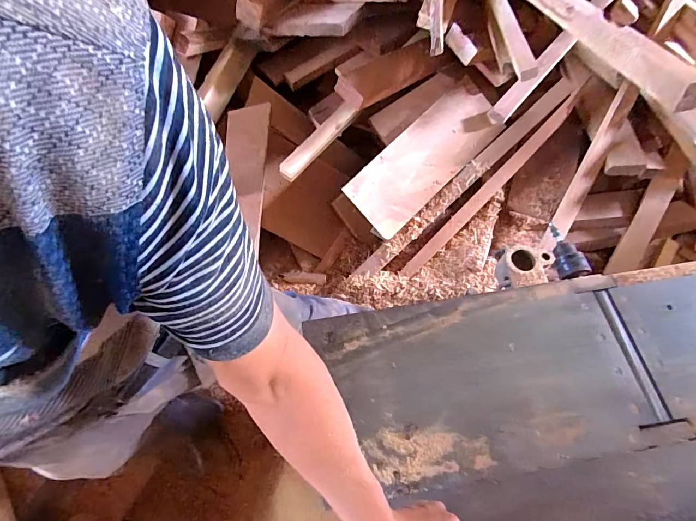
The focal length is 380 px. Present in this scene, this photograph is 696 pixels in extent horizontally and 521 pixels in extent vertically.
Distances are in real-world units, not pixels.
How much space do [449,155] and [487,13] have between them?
1.265 feet

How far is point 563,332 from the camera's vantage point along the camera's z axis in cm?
61.4

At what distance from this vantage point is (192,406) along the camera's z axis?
3.719 ft

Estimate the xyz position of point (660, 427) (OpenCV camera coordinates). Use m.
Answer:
(0.456, 0.244, 0.555)

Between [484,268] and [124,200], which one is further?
[484,268]

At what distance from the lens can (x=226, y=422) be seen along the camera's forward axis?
112.9 cm

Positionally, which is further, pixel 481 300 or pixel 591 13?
pixel 591 13

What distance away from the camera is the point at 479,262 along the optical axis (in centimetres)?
118.8

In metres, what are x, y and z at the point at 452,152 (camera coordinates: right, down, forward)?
(0.326, -0.338, 1.186)

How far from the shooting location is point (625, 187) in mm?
1381

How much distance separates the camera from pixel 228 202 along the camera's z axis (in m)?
0.21

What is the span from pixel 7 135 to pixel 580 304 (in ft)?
2.36

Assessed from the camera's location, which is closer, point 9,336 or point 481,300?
point 9,336

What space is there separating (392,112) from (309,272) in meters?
0.60

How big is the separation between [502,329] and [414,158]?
698 mm

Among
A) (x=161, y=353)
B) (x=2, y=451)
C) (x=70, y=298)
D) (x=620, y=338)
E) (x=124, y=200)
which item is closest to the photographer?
(x=124, y=200)

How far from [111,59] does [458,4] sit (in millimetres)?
1212

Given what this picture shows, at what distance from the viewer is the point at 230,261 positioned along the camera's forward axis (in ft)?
0.77

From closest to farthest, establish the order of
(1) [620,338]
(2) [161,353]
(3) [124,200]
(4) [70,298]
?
(3) [124,200] < (4) [70,298] < (2) [161,353] < (1) [620,338]

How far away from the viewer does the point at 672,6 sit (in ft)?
3.46

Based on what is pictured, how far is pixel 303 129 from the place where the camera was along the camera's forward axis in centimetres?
128.7

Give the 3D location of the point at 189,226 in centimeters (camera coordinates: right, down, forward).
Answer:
(-7.7, -1.7, 18.4)

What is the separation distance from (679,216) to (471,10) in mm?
1104
